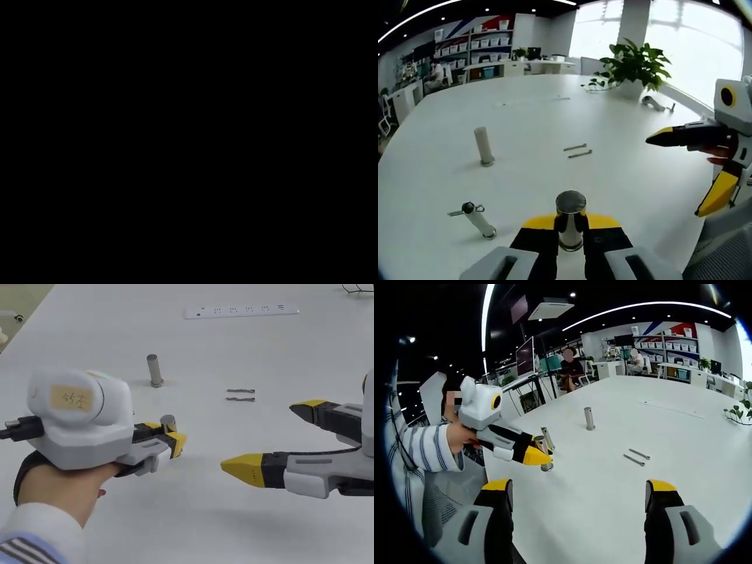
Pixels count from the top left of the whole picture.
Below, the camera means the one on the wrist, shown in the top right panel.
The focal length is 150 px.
Find the depth of pixel x=552, y=188. Answer: 7.8 in
Of pixel x=686, y=118 and the potted plant @ x=635, y=69, which sits deeper in the scene? Answer: pixel x=686, y=118
what depth is pixel x=612, y=176 at Answer: 9.1 in
quick check: pixel x=531, y=62 or pixel x=545, y=179 closer to cam? Answer: pixel x=545, y=179
In the actual world, pixel x=686, y=118 is how far from the potted plant @ x=635, y=69? Answer: 20.9 in
need distance pixel x=545, y=179 to pixel x=531, y=62 Answer: 122.9 in
In the actual world, pixel x=612, y=176 is how far from pixel x=552, y=188? Answer: 4.2 in
distance camera pixel x=580, y=45 Answer: 131.3 in
